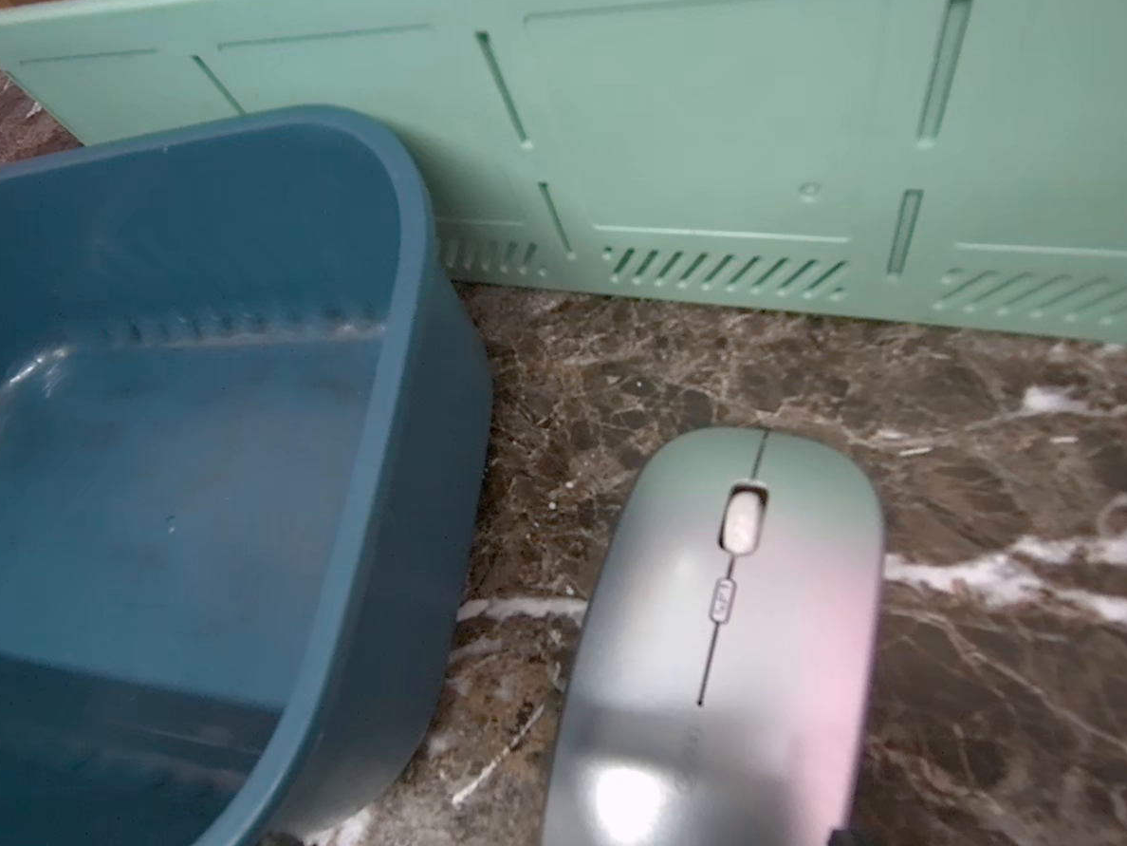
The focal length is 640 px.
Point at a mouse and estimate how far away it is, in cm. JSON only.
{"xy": [705, 767], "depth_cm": 12.0}
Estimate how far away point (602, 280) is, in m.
0.182
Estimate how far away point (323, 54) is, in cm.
13.9
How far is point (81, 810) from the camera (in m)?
0.154
